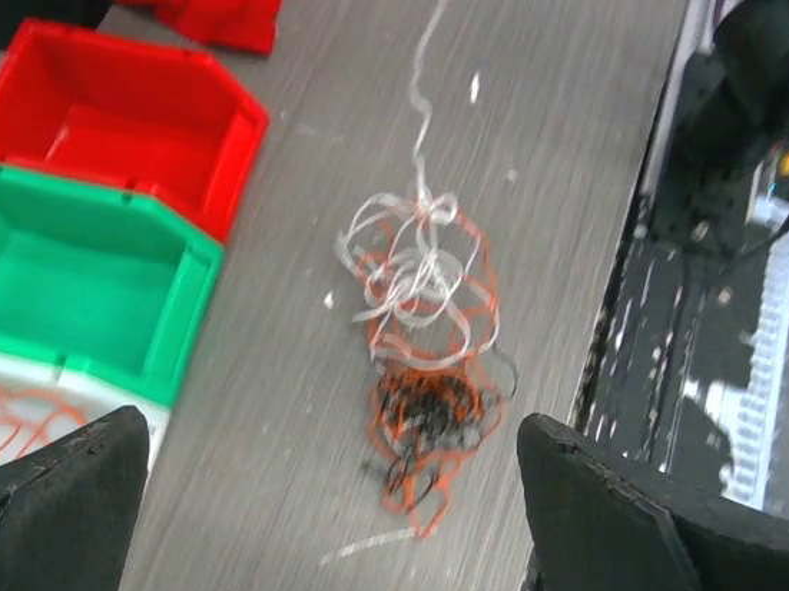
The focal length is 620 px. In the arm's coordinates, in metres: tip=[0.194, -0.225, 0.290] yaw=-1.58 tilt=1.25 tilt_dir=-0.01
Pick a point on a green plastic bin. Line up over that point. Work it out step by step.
Green plastic bin: pixel (52, 271)
Where the gripper would land: (330, 528)
Offset right in the image ~ -0.209 m
Offset up in the image ~ 0.183 m
Image right, in the arm's axes = (cos(yaw), sin(yaw)) = (cos(-1.58), sin(-1.58)) = (-0.009, -1.000)
Image up, in the arm's axes = (-sin(yaw), cos(yaw)) = (1.000, -0.009)
Move = offset right * image right + offset up * image up = -0.209 * (-0.009, -1.000) + 0.183 * (1.000, -0.009) = (0.185, 0.207) m
Target = tip + move = (0.194, -0.225) + (0.185, 0.207) = (0.379, -0.018) m
Distance to move = sqrt(0.185**2 + 0.207**2) = 0.278 m
Lined up before moving (within 0.02 m)? 0.278 >= 0.02, so no
